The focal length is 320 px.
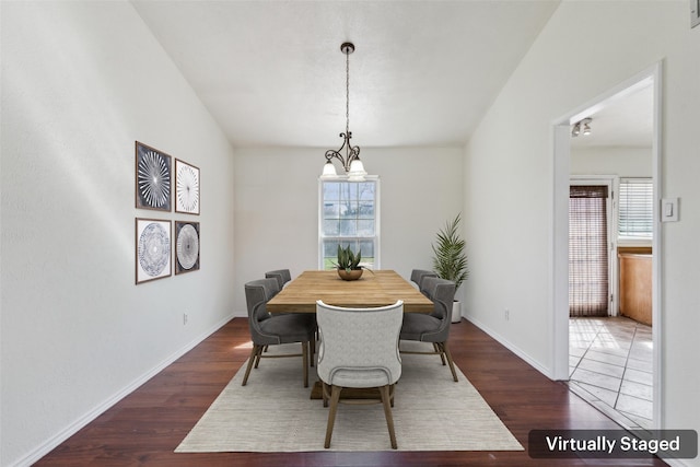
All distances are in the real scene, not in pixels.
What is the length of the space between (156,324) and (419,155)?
4.01 metres

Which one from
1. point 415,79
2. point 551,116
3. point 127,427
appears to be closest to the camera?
point 127,427

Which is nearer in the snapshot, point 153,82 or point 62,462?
point 62,462

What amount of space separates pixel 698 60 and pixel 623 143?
12.6 ft

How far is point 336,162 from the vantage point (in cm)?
493

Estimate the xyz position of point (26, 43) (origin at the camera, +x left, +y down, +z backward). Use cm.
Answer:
(179, -105, -177)

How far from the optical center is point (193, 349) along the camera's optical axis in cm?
346

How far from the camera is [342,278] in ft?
9.82

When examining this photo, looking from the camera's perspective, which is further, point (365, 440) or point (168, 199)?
point (168, 199)

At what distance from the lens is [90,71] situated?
86.4 inches

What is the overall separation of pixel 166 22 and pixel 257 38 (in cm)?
76

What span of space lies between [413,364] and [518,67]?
3.17m

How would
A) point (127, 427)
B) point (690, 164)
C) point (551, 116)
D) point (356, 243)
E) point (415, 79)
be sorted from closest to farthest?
point (690, 164), point (127, 427), point (551, 116), point (415, 79), point (356, 243)

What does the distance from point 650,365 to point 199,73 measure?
5.26m

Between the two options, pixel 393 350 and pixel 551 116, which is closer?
pixel 393 350

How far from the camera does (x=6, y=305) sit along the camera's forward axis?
1656 millimetres

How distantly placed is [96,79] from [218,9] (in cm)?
114

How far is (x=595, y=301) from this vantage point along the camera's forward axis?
476 cm

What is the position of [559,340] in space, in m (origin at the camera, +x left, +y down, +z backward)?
(-1.78, 0.91, -2.71)

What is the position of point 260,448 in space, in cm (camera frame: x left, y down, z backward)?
(52, 125, -186)

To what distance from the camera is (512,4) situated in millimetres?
2668

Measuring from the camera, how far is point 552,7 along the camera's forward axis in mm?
2672

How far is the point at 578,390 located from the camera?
251 cm
